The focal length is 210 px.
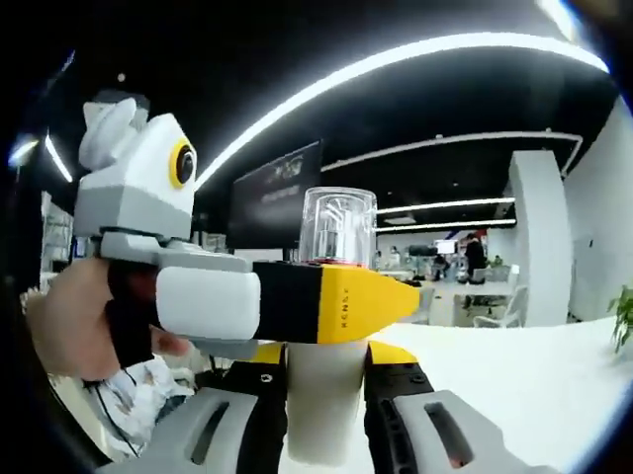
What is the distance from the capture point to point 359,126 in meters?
2.429

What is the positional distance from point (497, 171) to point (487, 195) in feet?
3.735

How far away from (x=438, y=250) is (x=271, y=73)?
4.957 metres

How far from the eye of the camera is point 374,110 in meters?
2.092

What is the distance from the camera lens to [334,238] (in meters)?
0.099

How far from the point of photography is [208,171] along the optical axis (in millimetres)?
2877

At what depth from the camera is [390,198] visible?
4.745 m

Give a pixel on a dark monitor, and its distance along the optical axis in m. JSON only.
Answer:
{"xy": [277, 193], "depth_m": 0.727}

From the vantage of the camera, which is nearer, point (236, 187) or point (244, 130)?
point (236, 187)

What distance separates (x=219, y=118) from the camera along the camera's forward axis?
1.988 m

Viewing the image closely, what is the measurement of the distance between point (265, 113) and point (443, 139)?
225.6 centimetres

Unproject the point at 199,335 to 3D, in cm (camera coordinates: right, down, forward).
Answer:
(-3.5, 2.4, 4.4)

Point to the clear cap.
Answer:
(338,225)

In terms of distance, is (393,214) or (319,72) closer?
(319,72)

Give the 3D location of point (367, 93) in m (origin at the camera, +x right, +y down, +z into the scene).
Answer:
(0.419, -1.694, 1.828)

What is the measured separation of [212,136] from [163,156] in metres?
3.094

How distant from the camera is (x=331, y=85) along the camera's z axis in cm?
142.8

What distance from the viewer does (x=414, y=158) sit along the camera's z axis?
3.050m

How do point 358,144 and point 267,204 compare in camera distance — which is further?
point 358,144
